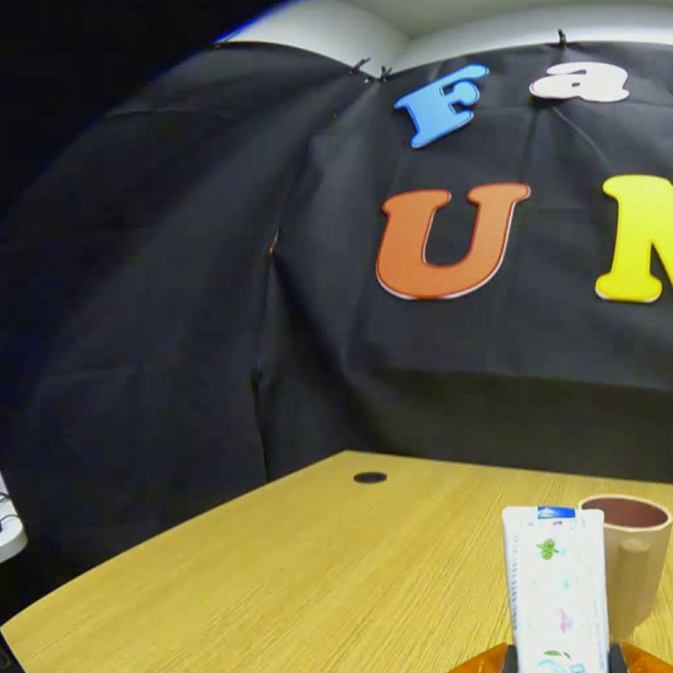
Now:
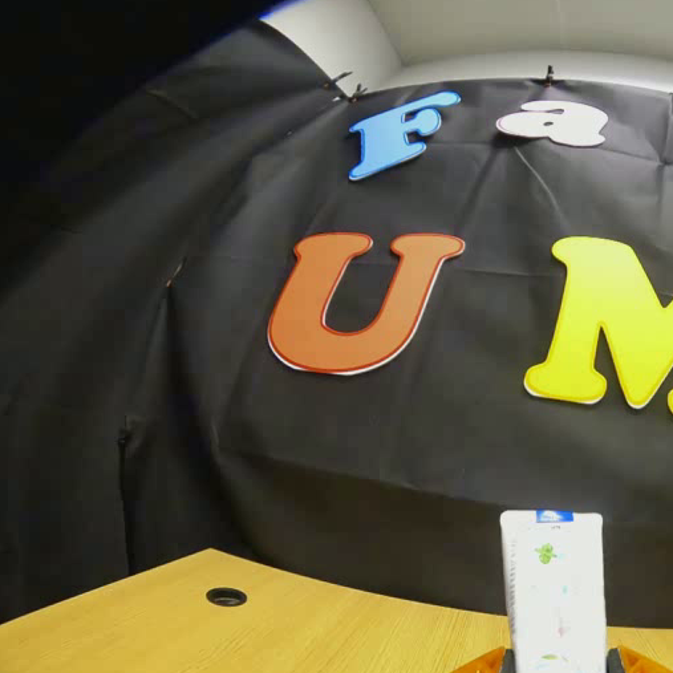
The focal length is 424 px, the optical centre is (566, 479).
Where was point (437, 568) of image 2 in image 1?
[540, 438]
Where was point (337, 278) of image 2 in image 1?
[427, 225]
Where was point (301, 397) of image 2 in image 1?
[414, 319]
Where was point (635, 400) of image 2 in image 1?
out of view
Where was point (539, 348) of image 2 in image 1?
[604, 263]
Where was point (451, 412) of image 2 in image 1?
[541, 317]
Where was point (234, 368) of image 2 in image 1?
[352, 304]
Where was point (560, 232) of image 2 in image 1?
[607, 173]
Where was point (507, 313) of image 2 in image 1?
[575, 239]
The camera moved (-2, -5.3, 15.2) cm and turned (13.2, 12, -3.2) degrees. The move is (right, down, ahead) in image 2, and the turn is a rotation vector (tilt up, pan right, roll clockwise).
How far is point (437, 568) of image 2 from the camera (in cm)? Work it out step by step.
Same point in image 1: (540, 438)
Lens distortion: too large to triangulate
Depth ~ 52.2 cm
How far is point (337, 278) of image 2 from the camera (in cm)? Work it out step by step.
Same point in image 1: (427, 225)
Lens distortion: too large to triangulate
Depth ~ 48.8 cm
